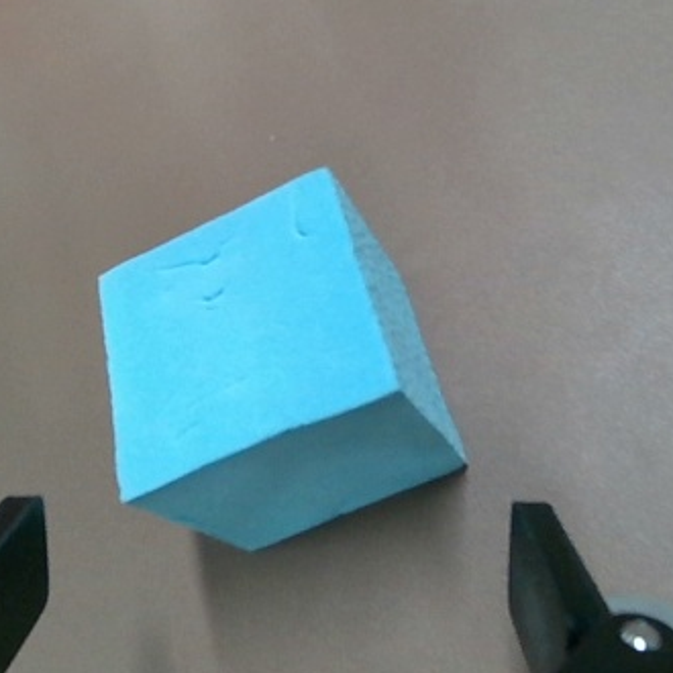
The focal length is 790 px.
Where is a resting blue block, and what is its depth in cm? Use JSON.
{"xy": [276, 396], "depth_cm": 16.2}
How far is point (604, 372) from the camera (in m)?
0.20
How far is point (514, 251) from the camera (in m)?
0.23
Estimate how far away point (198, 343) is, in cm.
17.5
